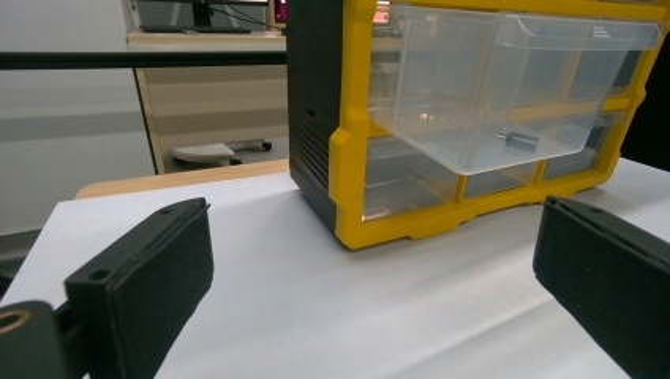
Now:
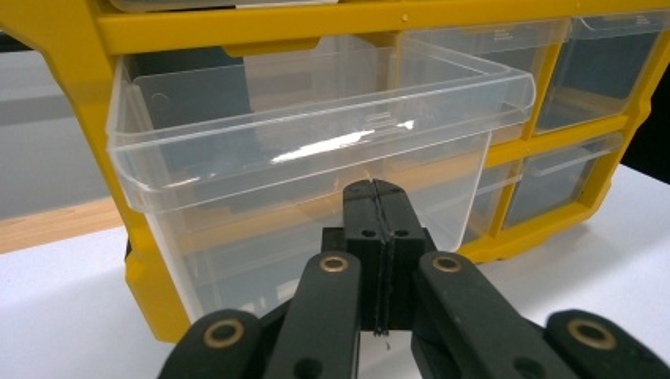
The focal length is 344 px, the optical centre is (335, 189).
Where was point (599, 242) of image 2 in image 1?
[615, 198]
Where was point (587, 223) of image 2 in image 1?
[603, 188]
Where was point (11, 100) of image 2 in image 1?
[73, 115]
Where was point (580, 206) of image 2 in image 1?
[597, 172]
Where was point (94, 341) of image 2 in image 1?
[252, 235]
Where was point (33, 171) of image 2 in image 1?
[79, 181]
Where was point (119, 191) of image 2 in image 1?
[354, 80]
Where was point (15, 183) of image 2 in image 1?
[60, 192]
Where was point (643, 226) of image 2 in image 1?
[647, 191]
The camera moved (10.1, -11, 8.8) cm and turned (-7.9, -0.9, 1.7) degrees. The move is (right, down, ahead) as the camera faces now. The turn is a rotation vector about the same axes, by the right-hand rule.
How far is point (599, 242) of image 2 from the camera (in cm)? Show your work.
In image 1: (615, 198)
Lens distortion: small
Corrected for the turn = (615, 198) rotated by (7.9, 0.9, -1.7) degrees = (626, 142)
Parallax in y = 142 - 242 = -100 px
Pixels from centre = 142 - 189 = -47 px
Depth = (focal length · move down - pixels from centre · move ahead) / parallax = (344 · (-11) - (-47) · 8.8) / (-100) = (-3784 - (-413.6)) / (-100) = -3370.4 / (-100) = 33.7 cm
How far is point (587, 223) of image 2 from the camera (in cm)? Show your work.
In image 1: (603, 188)
Lens distortion: small
Corrected for the turn = (603, 188) rotated by (7.9, 0.9, -1.7) degrees = (614, 132)
Parallax in y = 132 - 223 = -91 px
Pixels from centre = 132 - 189 = -57 px
Depth = (focal length · move down - pixels from centre · move ahead) / parallax = (344 · (-11) - (-57) · 8.8) / (-91) = (-3784 - (-501.6)) / (-91) = -3282.4 / (-91) = 36.1 cm
